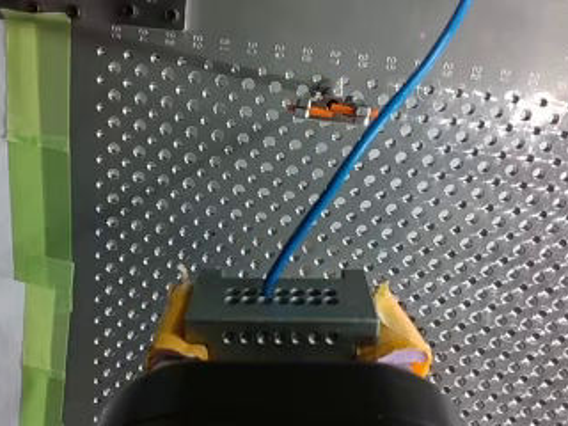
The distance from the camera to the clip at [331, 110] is 24 centimeters.
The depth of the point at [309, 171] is 41 centimeters.
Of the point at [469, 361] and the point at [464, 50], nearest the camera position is the point at [464, 50].
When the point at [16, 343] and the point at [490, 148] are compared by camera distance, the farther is the point at [16, 343].
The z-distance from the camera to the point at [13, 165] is 42 centimeters.
